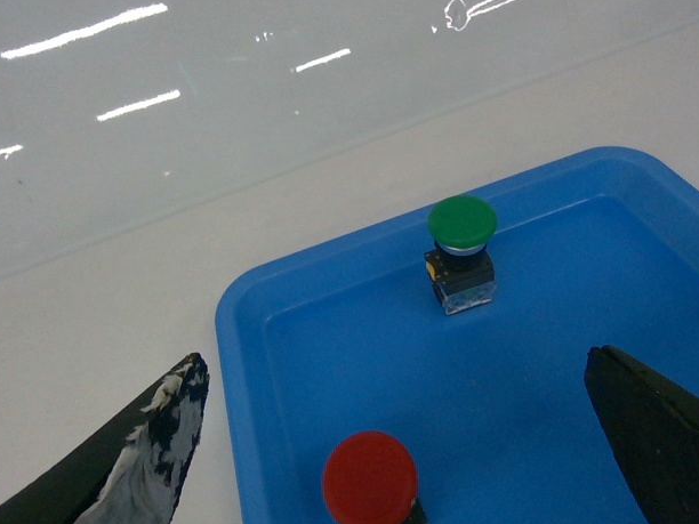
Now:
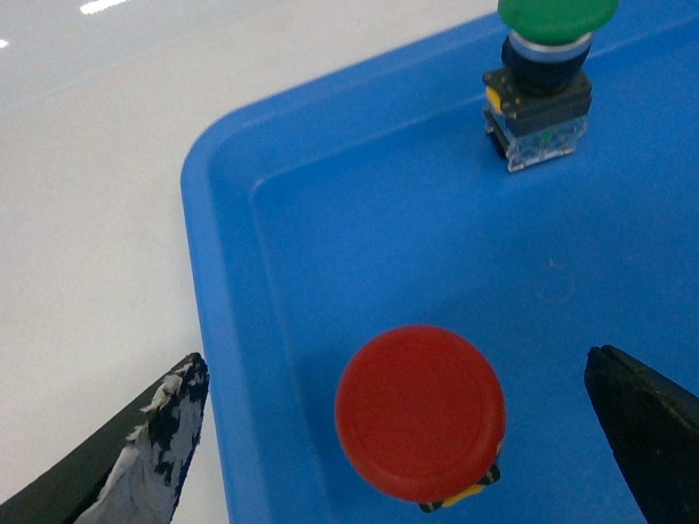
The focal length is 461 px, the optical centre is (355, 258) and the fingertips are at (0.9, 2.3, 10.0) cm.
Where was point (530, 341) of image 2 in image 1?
[457, 440]
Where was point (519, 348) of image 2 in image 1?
[450, 445]
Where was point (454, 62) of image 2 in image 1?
[409, 235]
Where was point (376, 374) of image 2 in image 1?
[345, 460]
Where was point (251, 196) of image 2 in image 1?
[264, 329]
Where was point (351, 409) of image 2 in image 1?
[331, 481]
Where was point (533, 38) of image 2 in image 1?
[450, 244]
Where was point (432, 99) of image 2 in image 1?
[394, 260]
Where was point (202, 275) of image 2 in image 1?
[230, 391]
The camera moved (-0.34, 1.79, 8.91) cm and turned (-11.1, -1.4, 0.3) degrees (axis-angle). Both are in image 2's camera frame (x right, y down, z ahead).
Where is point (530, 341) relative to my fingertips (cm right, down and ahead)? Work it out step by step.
In image 1: (457, 440)
Lens distortion: small
With the camera's turn undone = (457, 440) rotated by (11.1, 1.4, -0.3) degrees = (464, 343)
Shift in x = 464 − 530 = -66 px
Pixels from centre = 464 − 355 = 109 px
Depth = (focal length × move right − pixels from centre × move ahead) / shift = (461 × (-0.34) − 109 × 8.91) / (-66) = (-156.74 − 971.19) / (-66) = -1127.93 / (-66) = 17.1 cm
Right of the camera = (x − centre x) × depth / focal length = (530 − 355) × 17.1 / 461 = 6.5 cm
Down from the camera = (y − centre y) × depth / focal length = (341 − 258) × 17.1 / 461 = 3.1 cm
From the fingertips = (right, down, depth) − fingertips = (6.5, 3.1, 17.1) − (0.9, 2.3, 10.0) = (5.6, 0.8, 7.1) cm
If I closed now, would that point be between the fingertips? no
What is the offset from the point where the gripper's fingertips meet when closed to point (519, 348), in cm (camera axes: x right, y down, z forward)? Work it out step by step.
In image 1: (450, 445)
Lens distortion: small
With the camera's turn undone = (450, 445) rotated by (11.1, 1.4, -0.3) degrees = (457, 348)
Shift in x = 457 − 519 = -62 px
Pixels from centre = 457 − 355 = 102 px
Depth = (focal length × move right − pixels from centre × move ahead) / shift = (461 × (-0.34) − 102 × 8.91) / (-62) = (-156.74 − 908.82) / (-62) = -1065.56 / (-62) = 17.2 cm
Right of the camera = (x − centre x) × depth / focal length = (519 − 355) × 17.2 / 461 = 6.1 cm
Down from the camera = (y − centre y) × depth / focal length = (348 − 258) × 17.2 / 461 = 3.4 cm
From the fingertips = (right, down, depth) − fingertips = (6.1, 3.4, 17.2) − (0.9, 2.3, 10.0) = (5.2, 1.1, 7.2) cm
If I closed now, would that point be between the fingertips? no
